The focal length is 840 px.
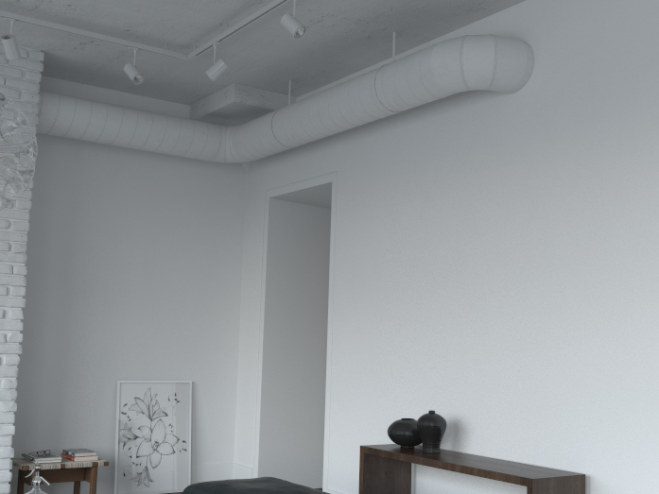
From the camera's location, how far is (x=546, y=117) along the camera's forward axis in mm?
4627

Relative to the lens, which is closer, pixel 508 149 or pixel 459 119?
pixel 508 149

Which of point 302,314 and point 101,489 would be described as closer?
point 101,489

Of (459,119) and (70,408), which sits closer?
(459,119)

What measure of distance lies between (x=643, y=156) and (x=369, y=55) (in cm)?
232

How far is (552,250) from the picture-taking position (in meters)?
4.50

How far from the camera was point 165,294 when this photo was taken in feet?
22.8

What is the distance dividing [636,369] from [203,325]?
4008mm

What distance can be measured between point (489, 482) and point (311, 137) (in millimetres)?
2690

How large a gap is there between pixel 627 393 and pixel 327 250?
147 inches

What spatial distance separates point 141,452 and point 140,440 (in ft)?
0.31

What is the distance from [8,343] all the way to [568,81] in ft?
12.9

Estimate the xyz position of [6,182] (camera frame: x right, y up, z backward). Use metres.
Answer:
(-1.29, 0.26, -3.34)

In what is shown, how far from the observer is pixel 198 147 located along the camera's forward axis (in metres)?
6.72

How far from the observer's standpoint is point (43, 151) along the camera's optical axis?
254 inches

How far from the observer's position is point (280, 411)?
7.01m

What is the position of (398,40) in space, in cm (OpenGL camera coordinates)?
(45, 136, -552)

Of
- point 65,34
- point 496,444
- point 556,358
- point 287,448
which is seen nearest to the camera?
point 556,358

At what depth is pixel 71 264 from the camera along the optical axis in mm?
6513

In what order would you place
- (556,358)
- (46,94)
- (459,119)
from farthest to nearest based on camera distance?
(46,94)
(459,119)
(556,358)

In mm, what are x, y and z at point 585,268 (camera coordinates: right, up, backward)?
(1316, -112, -4310)

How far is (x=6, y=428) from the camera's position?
18.3 ft

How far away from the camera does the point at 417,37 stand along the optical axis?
17.9ft
